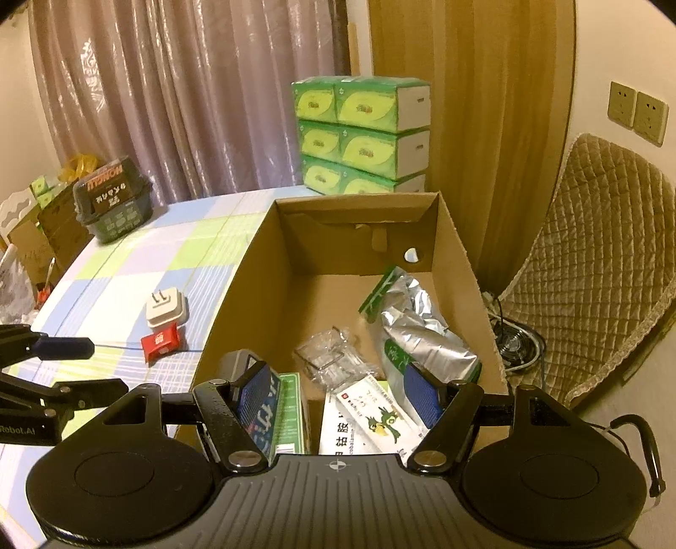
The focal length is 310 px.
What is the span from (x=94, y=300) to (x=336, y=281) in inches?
18.59

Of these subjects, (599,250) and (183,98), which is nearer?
(599,250)

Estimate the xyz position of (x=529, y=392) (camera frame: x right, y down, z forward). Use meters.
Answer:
(0.057, 0.029, 0.077)

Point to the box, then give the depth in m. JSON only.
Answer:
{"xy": [249, 275], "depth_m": 0.315}

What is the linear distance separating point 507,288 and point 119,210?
105.2cm

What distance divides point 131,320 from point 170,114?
1263 mm

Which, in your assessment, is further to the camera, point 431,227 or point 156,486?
point 431,227

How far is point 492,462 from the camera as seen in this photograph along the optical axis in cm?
5.2

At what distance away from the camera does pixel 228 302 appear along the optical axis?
0.266m

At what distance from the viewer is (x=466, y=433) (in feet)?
0.216

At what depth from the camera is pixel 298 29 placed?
1.009 meters

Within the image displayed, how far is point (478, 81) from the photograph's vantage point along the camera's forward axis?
51.5 centimetres

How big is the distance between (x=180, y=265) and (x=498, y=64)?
771 mm

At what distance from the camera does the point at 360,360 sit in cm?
32.0

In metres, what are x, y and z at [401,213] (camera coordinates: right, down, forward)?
(0.080, -0.099, 0.379)

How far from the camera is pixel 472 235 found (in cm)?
79.3

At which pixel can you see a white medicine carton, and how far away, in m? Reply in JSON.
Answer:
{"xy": [363, 422], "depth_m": 0.246}

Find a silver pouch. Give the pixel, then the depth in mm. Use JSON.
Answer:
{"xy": [423, 334], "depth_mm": 286}

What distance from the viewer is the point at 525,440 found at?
0.188ft

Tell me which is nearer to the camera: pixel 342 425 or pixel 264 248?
pixel 342 425
